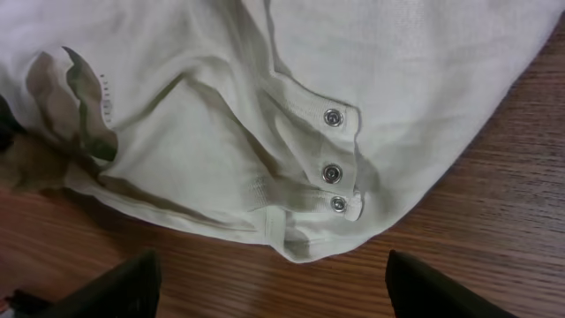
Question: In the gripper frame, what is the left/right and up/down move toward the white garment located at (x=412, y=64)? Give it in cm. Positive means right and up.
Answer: (5.7, 5.7)

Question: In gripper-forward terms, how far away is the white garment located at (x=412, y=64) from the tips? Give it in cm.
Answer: 5.6

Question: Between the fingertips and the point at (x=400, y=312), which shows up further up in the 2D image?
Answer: the fingertips

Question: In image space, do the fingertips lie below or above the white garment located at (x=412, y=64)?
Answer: below

